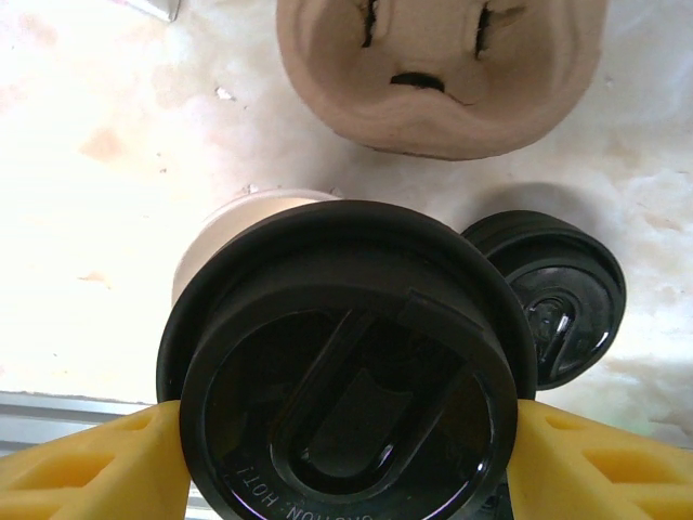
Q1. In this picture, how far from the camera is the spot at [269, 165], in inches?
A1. That's 9.4 in.

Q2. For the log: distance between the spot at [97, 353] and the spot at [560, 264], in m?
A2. It comes to 0.279 m.

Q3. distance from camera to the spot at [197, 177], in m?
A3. Estimated at 0.243 m.

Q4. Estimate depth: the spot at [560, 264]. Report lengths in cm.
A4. 19.2 cm from the camera.

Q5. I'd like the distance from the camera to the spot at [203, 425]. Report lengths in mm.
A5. About 84 mm.

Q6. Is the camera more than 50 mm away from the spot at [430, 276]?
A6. Yes

